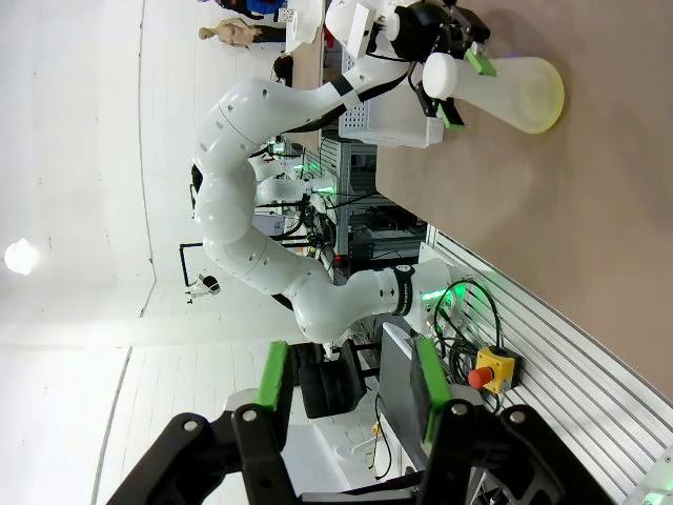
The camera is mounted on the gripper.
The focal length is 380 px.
What depth does the camera see the spot at (76, 278) at in cm? No need to be exact. Write numbers in words.
Three hundred ninety-six centimetres.
Range to the spot at (400, 410) in cm? No need to be exact. Write numbers in words.
One hundred thirteen centimetres.
I'm checking: the spot at (261, 417) further than 5.3 centimetres from the camera?
Yes.
Need depth of the spot at (571, 445) from the camera. (in cm) No need to be exact. Write numbers in words.
Fifty-four centimetres.
Measure the straight-line distance from the spot at (626, 284) to the spot at (76, 278). (in cm) No need to be exact. Write numbers in words.
Five hundred eleven centimetres.
Hey, which is nearer the camera, the spot at (626, 284) or the spot at (323, 308)?
The spot at (626, 284).
So how far away from us is the spot at (146, 43) in this picture in cm? No need to be exact. Write numbers in words.
Three hundred fifty-eight centimetres.
